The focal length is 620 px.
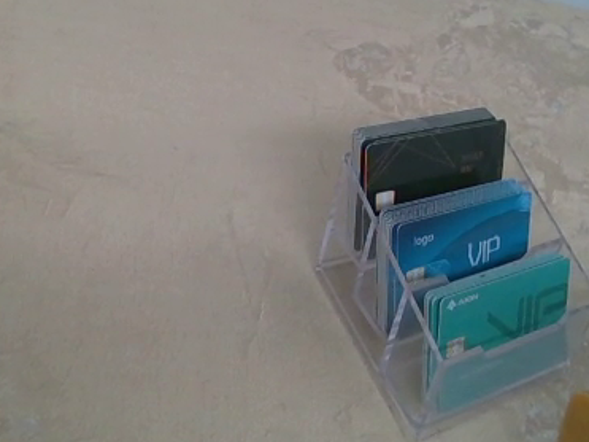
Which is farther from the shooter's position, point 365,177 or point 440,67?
point 440,67

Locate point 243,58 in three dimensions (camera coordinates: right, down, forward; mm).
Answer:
(-34, -109, 409)

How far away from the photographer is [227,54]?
0.406m

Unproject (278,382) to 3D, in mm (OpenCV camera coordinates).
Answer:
(-8, 72, 280)

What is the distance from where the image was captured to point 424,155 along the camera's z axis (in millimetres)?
297

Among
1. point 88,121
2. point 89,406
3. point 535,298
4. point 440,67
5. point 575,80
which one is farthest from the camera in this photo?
point 575,80

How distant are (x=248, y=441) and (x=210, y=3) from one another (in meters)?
0.306

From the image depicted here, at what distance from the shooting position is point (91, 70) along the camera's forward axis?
360 millimetres

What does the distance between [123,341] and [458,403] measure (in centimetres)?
15.2

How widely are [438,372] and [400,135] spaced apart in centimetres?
10.5

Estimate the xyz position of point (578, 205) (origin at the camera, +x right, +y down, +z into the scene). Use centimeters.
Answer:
(18.5, -1.0, 42.2)

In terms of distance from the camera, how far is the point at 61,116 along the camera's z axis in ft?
1.088

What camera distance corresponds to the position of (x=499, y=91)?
47.7 centimetres

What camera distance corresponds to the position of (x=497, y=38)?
523 millimetres

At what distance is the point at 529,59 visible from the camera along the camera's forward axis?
0.518 metres

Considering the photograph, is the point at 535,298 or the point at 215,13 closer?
the point at 535,298

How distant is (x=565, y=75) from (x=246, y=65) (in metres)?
0.279

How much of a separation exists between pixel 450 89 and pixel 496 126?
150 mm

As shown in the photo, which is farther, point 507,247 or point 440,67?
point 440,67

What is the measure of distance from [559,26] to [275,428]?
46.9 centimetres

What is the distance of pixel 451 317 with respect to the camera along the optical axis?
0.908ft

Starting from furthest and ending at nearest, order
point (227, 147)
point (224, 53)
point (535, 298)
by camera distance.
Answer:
point (224, 53)
point (227, 147)
point (535, 298)

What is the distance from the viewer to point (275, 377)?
28.2 centimetres
